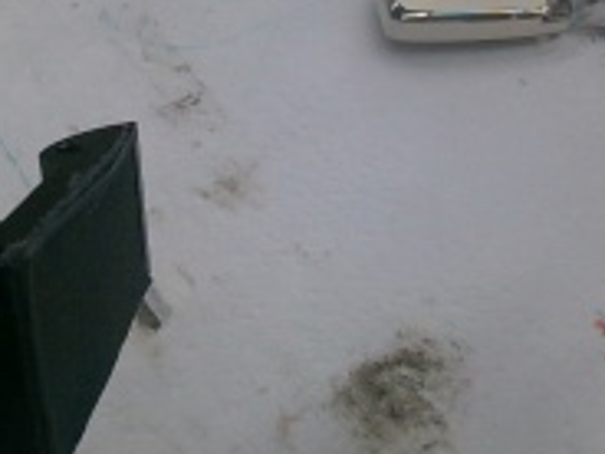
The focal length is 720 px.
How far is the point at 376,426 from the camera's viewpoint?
0.162m

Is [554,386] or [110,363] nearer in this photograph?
[110,363]

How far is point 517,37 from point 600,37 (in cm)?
3.0

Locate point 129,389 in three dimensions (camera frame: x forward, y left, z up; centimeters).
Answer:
(16.7, 3.9, -3.7)

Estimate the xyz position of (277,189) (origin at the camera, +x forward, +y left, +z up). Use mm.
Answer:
(204, 7, 11)

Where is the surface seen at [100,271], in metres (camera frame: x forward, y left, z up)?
(0.090, 0.025, -0.005)

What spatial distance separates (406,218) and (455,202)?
1.5cm

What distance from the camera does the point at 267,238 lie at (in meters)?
0.193

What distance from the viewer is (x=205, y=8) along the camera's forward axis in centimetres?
25.7

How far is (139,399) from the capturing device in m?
0.166

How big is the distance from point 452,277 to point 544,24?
0.344 ft

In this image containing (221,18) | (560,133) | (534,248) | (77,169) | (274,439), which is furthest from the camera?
(221,18)

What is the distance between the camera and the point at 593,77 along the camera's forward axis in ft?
0.759

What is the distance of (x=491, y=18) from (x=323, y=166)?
0.079 meters

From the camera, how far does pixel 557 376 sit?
16.8 cm

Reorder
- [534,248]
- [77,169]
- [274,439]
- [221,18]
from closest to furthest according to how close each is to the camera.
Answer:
[77,169] < [274,439] < [534,248] < [221,18]

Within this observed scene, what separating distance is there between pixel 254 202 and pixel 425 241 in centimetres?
4.8

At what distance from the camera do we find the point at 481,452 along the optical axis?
0.158m

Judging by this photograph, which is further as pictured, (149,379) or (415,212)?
(415,212)

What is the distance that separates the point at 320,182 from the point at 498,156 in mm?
54

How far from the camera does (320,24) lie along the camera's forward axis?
250mm

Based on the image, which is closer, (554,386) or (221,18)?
(554,386)

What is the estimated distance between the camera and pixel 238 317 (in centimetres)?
17.8
